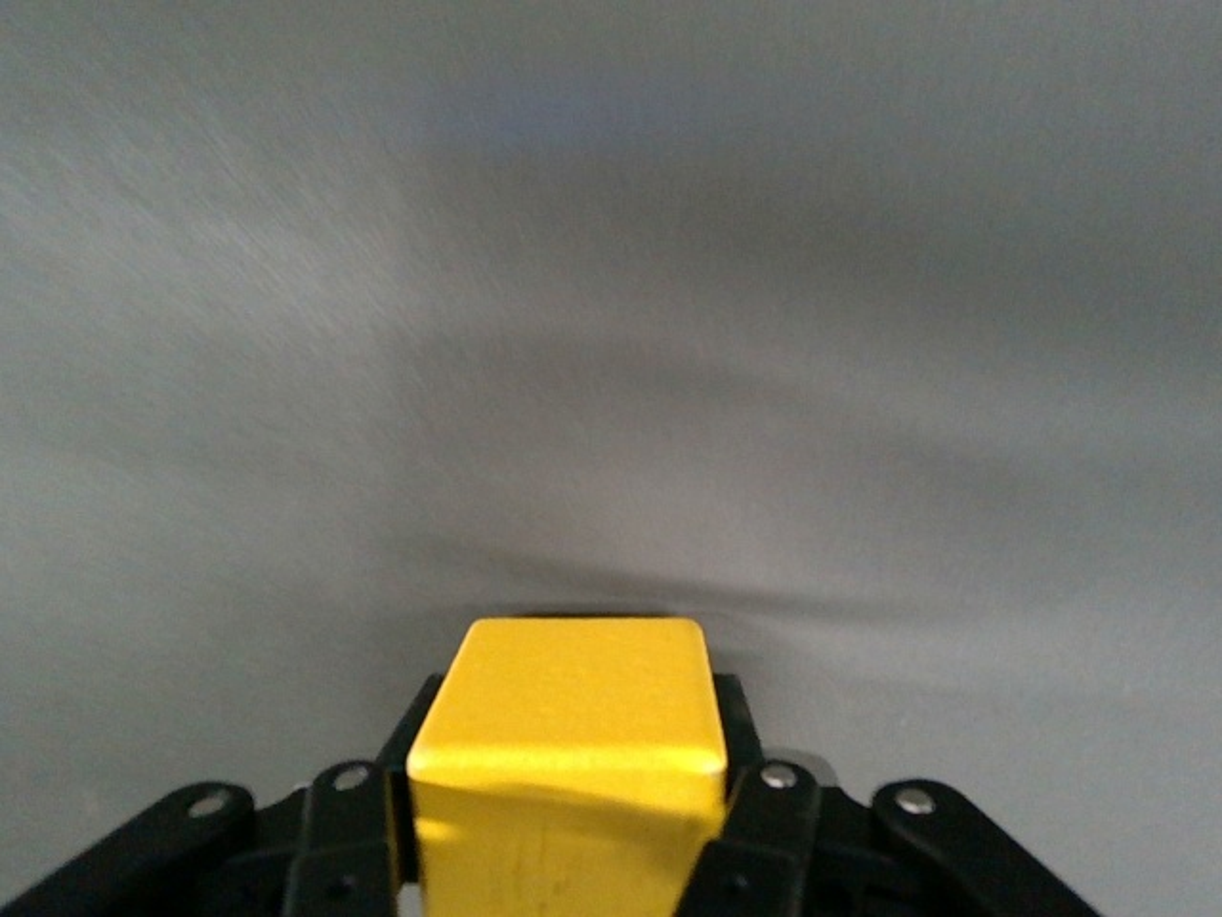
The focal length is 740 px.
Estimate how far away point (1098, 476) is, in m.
0.163
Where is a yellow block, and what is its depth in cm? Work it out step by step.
Pixel: (571, 738)
Edge pixels: (405, 767), (726, 767)
Span in the image = 726 - 405 = 321 px
Physical span ≈ 4.9 cm
Depth = focal length × physical span / span in the image = 740 × 4.9 / 321 = 11.3 cm
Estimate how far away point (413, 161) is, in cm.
15.1
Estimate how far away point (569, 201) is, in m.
0.153
